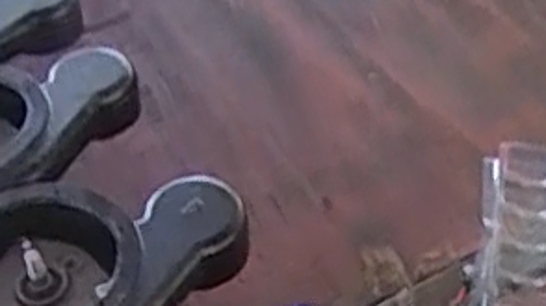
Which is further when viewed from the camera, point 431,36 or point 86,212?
point 431,36

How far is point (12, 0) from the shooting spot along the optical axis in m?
0.753

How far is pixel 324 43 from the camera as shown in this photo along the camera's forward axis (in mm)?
1072

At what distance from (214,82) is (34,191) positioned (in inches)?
23.08

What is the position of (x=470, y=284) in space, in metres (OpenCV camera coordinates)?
(0.140, 0.093, 0.751)

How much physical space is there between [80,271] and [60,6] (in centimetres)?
27.7

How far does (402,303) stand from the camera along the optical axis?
0.744 metres

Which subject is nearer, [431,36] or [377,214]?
[377,214]

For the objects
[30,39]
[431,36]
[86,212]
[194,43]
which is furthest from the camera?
[194,43]

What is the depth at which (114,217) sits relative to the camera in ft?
1.796

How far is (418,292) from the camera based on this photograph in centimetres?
75.1

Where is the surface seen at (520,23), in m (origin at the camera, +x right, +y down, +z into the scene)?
(0.246, -0.129, 1.056)

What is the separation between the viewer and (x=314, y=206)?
846 millimetres

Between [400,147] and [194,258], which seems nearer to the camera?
[194,258]

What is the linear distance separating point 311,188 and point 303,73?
268 millimetres

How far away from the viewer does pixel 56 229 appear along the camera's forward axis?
0.571 meters

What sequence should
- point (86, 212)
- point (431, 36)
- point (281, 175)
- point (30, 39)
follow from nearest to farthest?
point (86, 212), point (30, 39), point (281, 175), point (431, 36)

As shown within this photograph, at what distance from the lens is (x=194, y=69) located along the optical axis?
1116mm

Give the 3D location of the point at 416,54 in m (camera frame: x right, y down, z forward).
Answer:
(0.135, -0.092, 0.993)

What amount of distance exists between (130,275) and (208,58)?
0.595 m

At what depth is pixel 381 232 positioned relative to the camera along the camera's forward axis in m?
0.858

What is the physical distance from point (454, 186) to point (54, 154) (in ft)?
1.202

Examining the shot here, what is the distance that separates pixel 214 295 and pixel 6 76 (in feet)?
0.682
